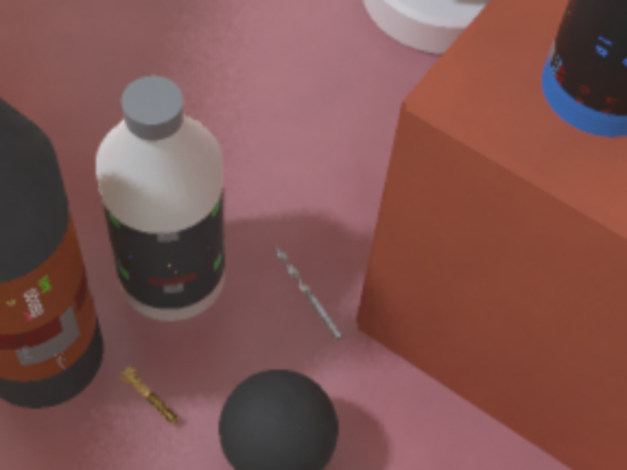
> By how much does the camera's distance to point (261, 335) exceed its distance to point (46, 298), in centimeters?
~13.0 centimeters
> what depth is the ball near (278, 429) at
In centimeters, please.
~56.0 centimeters
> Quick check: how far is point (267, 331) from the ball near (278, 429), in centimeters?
~11.1 centimeters
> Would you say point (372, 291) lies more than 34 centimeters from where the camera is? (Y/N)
Y
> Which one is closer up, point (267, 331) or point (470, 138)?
point (470, 138)
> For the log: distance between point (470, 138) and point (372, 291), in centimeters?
~16.5 centimeters
